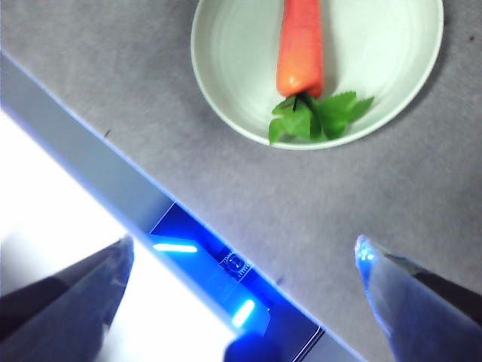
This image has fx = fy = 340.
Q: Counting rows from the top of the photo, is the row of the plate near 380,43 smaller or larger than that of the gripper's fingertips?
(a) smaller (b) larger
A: a
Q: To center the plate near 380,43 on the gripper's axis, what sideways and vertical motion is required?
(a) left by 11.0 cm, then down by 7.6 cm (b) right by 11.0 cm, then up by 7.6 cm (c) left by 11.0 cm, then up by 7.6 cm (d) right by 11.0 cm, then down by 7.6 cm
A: b
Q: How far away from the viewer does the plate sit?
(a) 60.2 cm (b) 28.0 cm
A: b
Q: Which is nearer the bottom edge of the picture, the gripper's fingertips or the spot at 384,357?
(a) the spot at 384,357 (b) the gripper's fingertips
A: a
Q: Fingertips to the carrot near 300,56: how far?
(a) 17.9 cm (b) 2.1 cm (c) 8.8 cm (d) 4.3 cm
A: a
